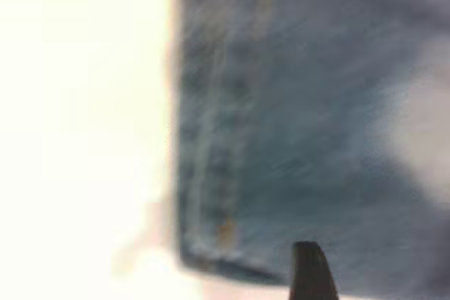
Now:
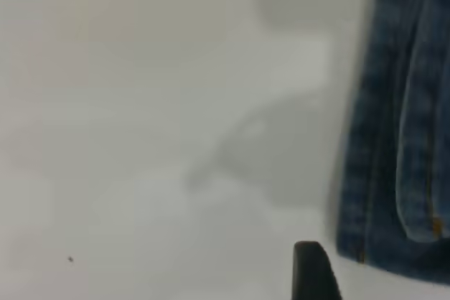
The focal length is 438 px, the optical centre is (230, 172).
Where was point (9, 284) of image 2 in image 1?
out of view
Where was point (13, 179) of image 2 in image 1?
out of view
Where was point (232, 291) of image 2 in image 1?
out of view
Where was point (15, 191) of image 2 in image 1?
out of view
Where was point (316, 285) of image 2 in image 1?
on the gripper
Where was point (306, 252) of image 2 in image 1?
on the gripper
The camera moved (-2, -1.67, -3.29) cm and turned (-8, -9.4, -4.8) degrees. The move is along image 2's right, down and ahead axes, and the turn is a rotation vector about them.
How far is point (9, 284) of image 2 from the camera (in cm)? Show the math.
Match in image 1: out of view, so can't triangulate
Depth by eye ≈ 32.7 cm
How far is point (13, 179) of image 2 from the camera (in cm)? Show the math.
Match in image 1: out of view, so can't triangulate
Depth by eye ≈ 30.9 cm
